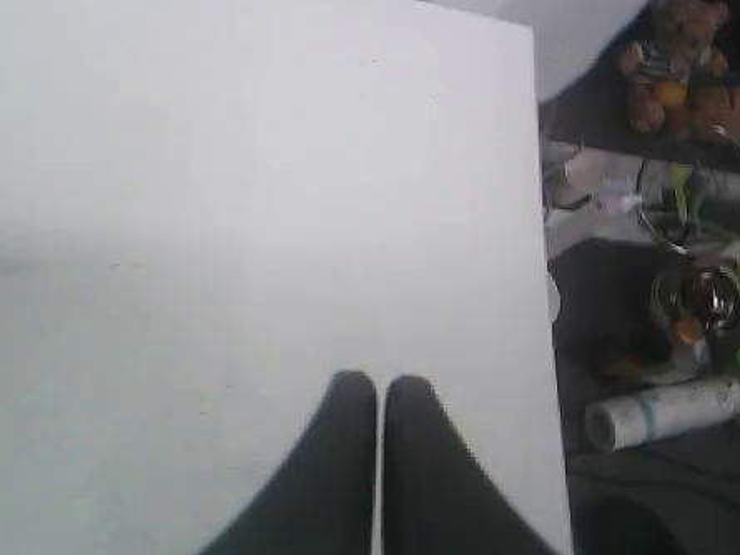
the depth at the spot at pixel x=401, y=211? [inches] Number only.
20.9
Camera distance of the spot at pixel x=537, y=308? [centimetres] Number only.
53.2
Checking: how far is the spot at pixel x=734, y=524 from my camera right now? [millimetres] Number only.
1289
